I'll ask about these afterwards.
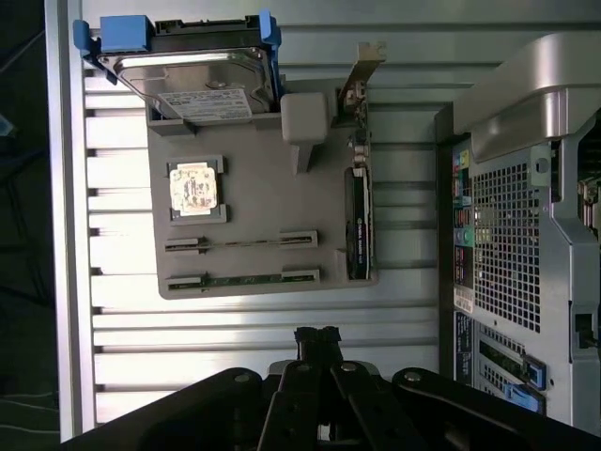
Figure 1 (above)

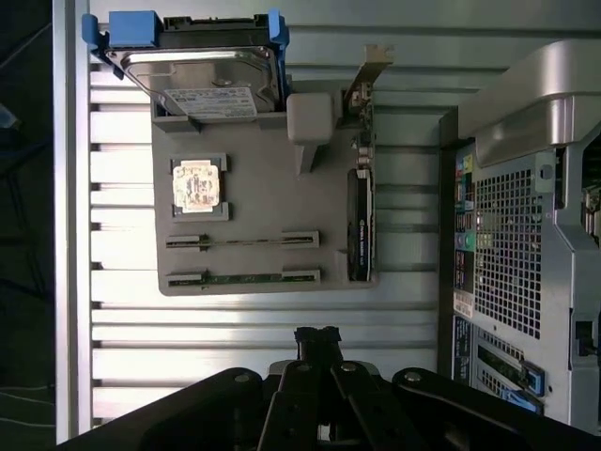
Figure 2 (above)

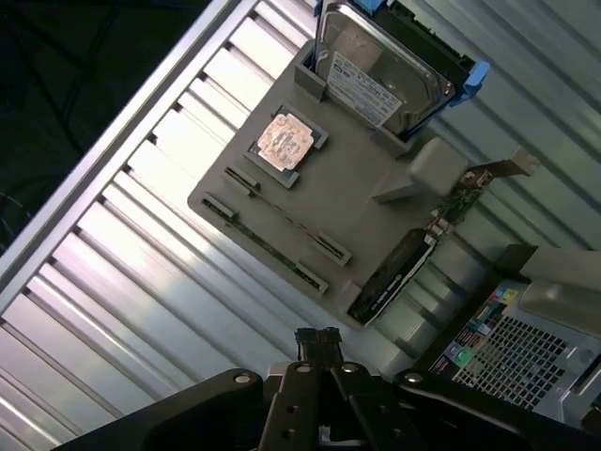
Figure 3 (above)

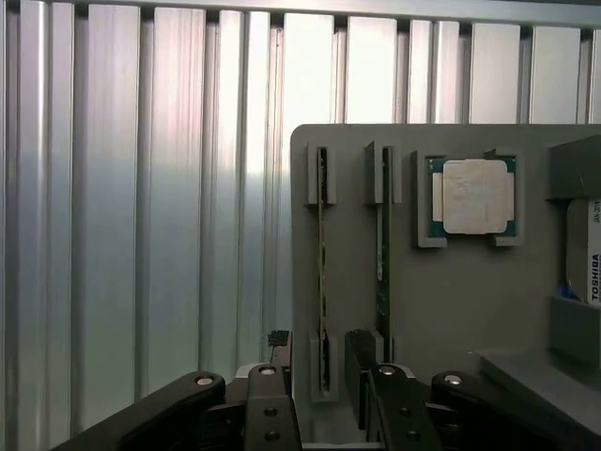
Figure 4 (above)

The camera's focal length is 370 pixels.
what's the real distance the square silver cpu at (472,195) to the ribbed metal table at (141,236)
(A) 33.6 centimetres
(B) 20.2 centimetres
(B)
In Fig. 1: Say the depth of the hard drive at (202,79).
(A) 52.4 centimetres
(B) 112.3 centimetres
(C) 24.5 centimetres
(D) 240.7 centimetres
(C)
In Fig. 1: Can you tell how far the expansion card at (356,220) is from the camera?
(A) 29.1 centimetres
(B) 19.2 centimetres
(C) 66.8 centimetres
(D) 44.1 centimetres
(A)
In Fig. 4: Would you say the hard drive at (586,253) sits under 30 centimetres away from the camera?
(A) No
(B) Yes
(B)
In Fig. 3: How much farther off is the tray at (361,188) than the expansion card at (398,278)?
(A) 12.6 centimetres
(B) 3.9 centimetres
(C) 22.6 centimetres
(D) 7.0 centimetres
(D)
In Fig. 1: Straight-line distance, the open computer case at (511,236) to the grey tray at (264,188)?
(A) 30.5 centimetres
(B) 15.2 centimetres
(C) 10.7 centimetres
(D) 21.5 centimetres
(D)
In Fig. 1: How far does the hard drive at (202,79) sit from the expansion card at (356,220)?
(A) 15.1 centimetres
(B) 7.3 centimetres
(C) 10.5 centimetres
(A)
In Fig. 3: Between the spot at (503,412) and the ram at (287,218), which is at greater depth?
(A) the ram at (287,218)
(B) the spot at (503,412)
(A)
